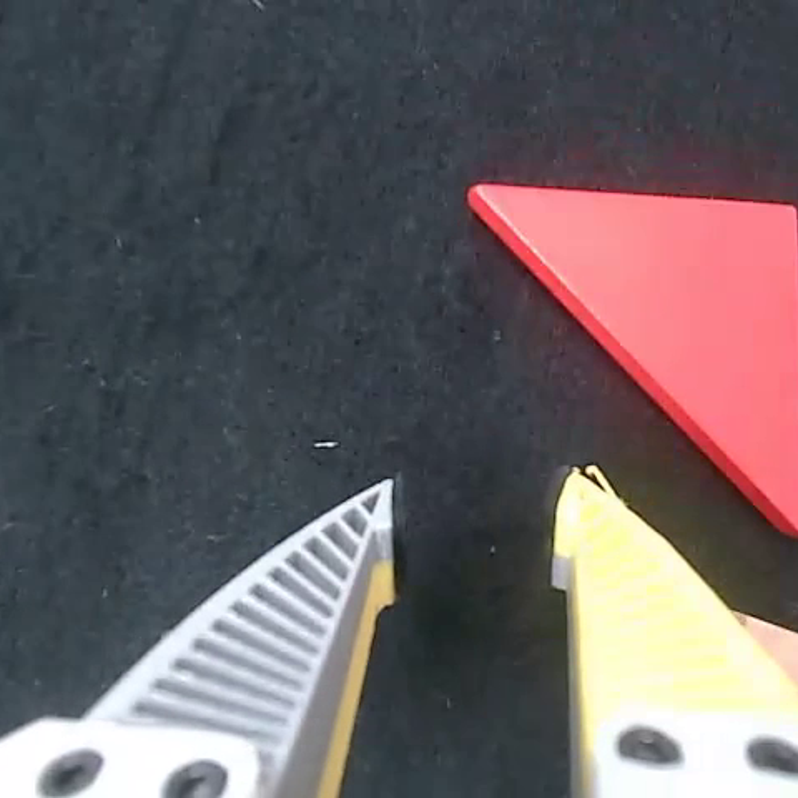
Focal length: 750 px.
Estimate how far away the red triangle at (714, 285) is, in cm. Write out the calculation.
True size ~ 5.1 cm
Edges: (626, 371), (796, 207)
Size in the image = sqrt((796 - 626)**2 + (371 - 207)**2) = 236 px
Distance from the camera = focal length * true size / size in the image = 750 * 5.1 / 236 = 16.2 cm
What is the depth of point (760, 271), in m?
0.16
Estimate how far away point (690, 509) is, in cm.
15.5
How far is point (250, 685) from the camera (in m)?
0.09
